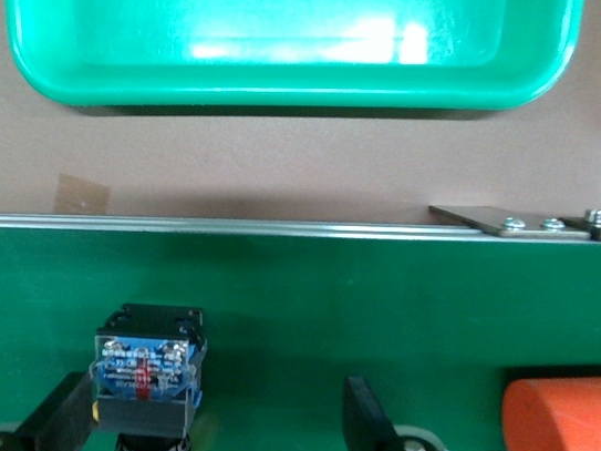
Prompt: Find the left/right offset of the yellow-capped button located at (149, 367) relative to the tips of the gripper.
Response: Left 2.3 centimeters

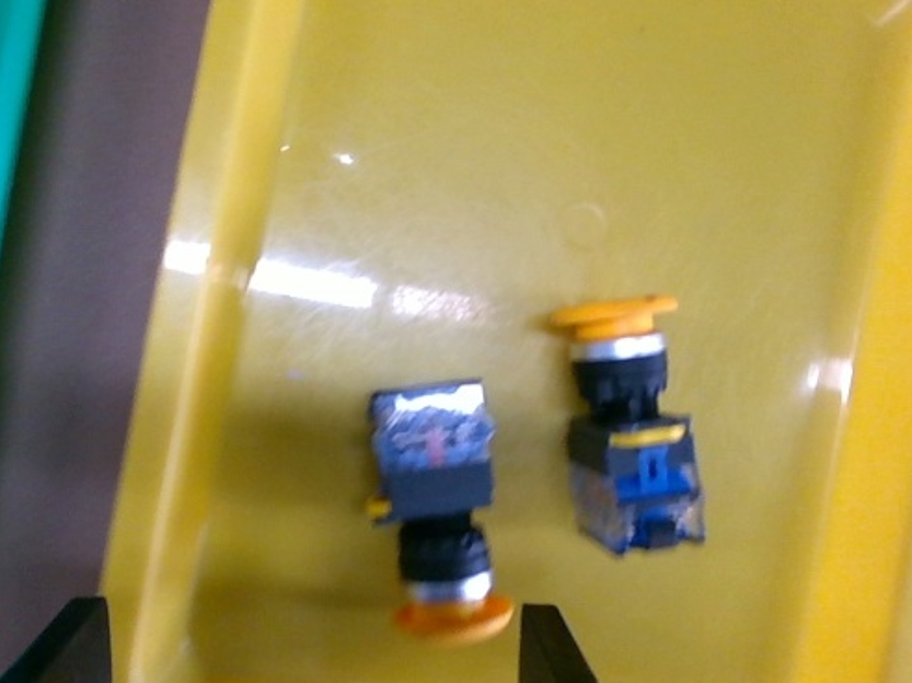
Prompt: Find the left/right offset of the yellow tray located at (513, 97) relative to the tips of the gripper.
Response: Right 6.1 centimeters

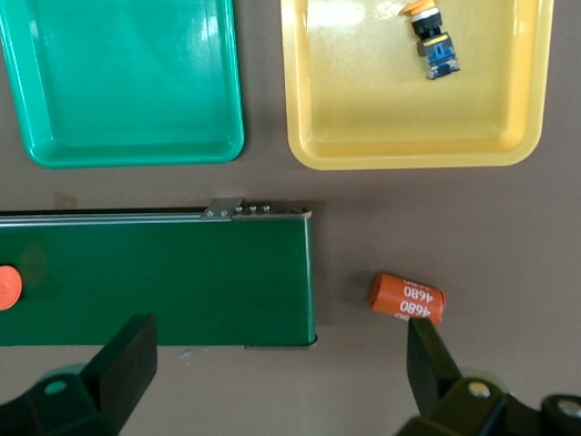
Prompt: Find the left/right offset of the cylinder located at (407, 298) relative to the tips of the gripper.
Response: Right 12.0 centimeters

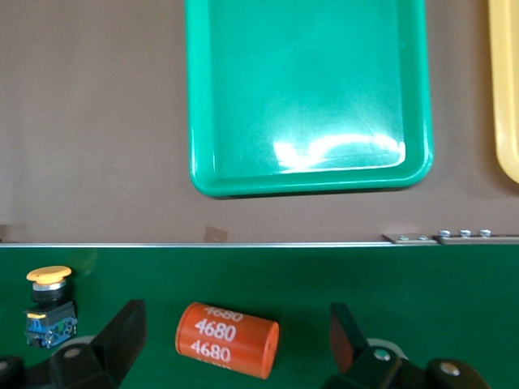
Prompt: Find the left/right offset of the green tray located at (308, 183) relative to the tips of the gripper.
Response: Right 6.0 centimeters

